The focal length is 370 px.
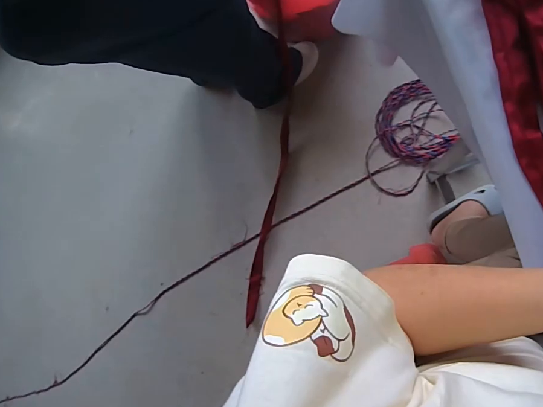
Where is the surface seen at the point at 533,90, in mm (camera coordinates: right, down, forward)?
(228, -110, 265)

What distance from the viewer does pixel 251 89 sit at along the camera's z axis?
1.048 meters

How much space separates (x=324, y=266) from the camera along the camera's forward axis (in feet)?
0.690

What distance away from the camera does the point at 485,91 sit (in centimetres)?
28.8

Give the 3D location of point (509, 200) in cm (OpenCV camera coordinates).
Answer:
(21.7, -0.5, 29.1)

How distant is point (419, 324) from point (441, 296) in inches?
1.21

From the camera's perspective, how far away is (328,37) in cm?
108.7

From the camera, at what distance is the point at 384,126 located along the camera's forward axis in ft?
3.428

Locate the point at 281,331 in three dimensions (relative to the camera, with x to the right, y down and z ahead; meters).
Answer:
(0.002, 0.061, 0.173)

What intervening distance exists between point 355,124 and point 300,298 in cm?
95.7

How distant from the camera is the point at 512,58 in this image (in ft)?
0.874

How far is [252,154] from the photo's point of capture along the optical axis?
3.801ft

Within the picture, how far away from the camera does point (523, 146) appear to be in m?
0.273

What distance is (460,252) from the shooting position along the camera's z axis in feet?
2.337
